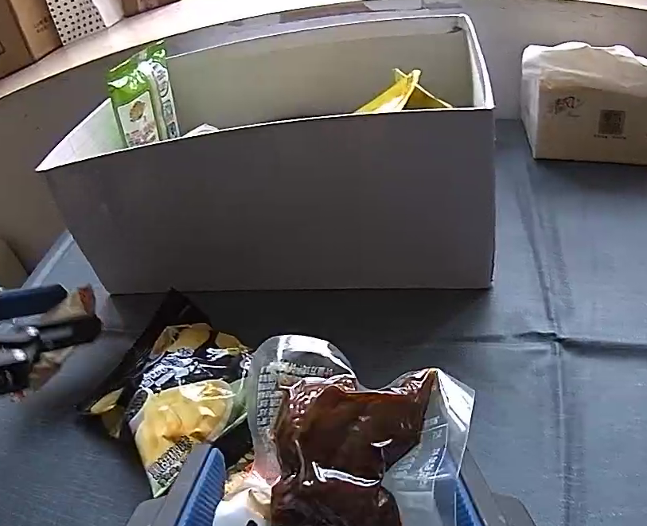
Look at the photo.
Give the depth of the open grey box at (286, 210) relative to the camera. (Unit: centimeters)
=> Roughly 28.0cm from the viewpoint.
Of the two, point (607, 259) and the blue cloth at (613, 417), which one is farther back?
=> My answer is point (607, 259).
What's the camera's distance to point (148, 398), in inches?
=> Point (148, 398) sits about 9.2in away.
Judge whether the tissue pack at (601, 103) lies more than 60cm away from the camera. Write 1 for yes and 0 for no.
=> 0
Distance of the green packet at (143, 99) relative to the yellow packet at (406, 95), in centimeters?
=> Estimated: 20.9cm.
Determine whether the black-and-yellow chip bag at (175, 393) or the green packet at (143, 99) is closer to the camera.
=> The black-and-yellow chip bag, I think.
